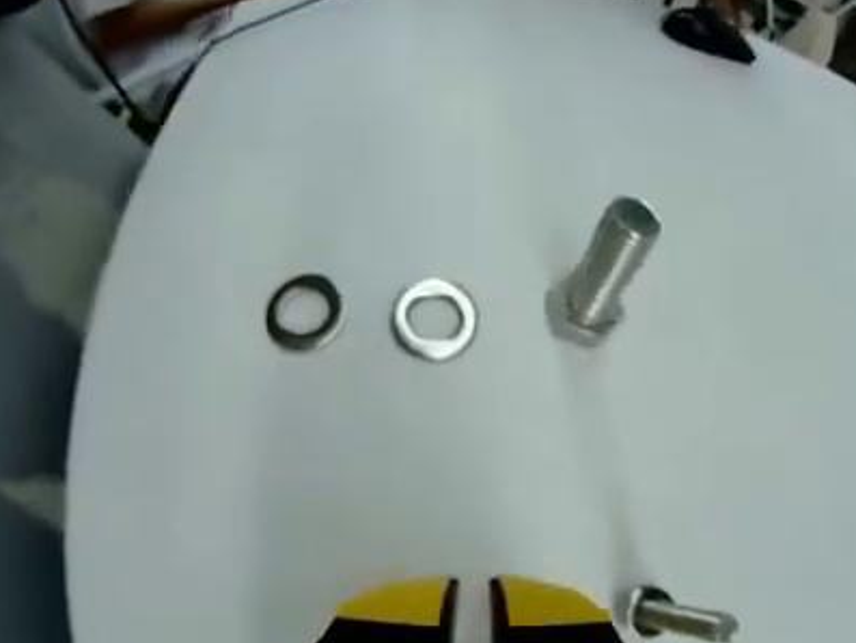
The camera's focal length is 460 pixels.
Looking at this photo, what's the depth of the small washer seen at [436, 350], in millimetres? Around 180 mm.
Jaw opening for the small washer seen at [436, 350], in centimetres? Around 3.3 cm.
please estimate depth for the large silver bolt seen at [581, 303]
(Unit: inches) Around 6.7 in.
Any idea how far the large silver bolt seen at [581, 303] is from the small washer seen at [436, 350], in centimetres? Around 5.9 cm.
